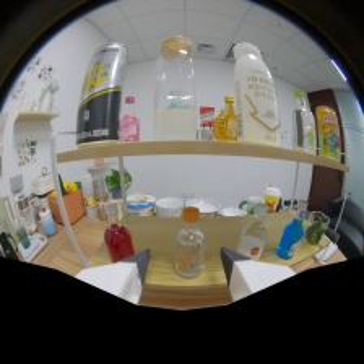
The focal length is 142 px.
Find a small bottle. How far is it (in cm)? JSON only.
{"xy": [189, 254], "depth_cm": 14.8}
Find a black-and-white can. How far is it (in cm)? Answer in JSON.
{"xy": [101, 94], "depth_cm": 10.8}
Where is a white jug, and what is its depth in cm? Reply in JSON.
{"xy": [255, 96], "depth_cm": 10.9}
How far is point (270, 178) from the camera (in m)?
2.00
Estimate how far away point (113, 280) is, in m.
0.06
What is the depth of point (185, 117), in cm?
12.0
